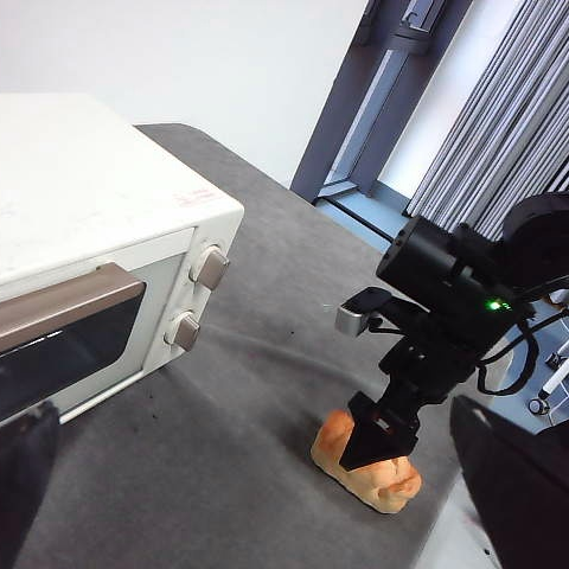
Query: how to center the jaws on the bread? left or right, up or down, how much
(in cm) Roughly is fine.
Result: right 12, down 28
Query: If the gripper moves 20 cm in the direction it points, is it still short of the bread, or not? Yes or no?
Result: Yes.
